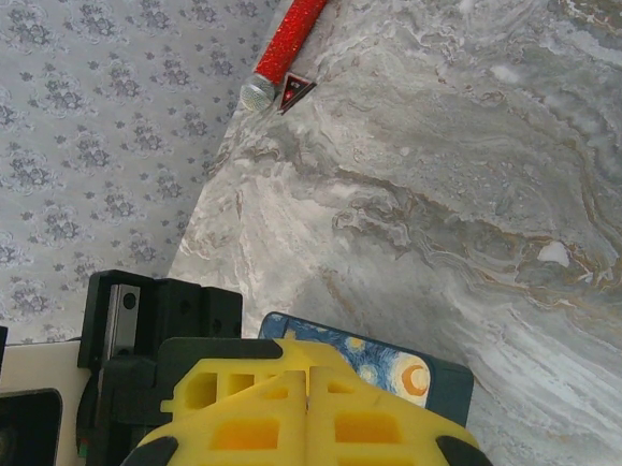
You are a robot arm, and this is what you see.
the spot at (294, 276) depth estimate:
0.486 m
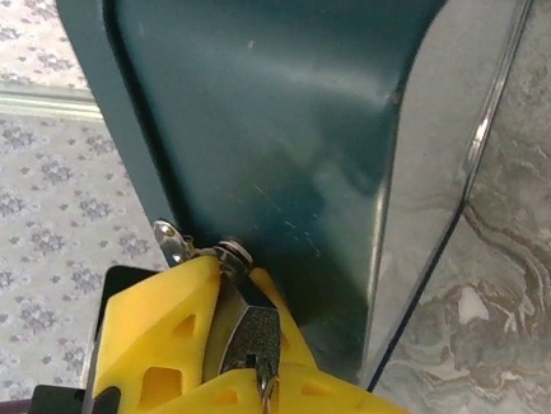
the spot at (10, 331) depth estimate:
0.683 m
